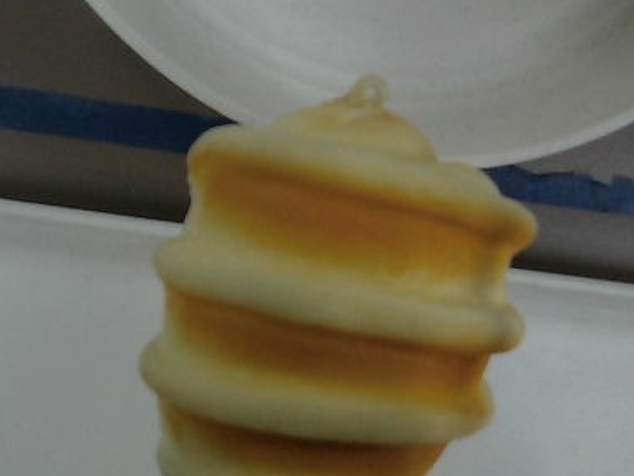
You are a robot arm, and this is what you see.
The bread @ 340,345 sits 12.5 centimetres from the camera.
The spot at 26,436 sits 20.0 centimetres from the camera.
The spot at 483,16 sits 19.6 centimetres from the camera.
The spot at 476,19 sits 19.6 centimetres from the camera.
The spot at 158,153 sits 19.3 centimetres from the camera.
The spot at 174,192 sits 19.6 centimetres from the camera.
